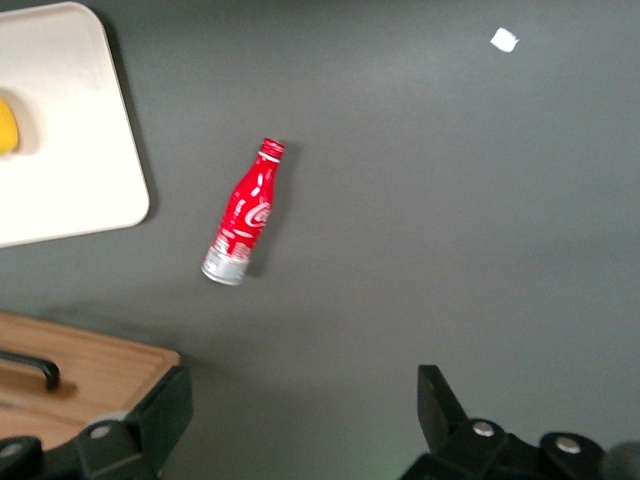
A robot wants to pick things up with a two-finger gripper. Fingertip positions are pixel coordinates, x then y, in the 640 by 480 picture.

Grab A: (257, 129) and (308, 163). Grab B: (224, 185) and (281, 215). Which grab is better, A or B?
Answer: B

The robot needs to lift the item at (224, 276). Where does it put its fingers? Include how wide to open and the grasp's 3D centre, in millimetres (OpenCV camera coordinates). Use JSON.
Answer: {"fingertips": [[222, 199], [275, 222]], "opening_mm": 72, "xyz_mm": [-95, -37, 486]}

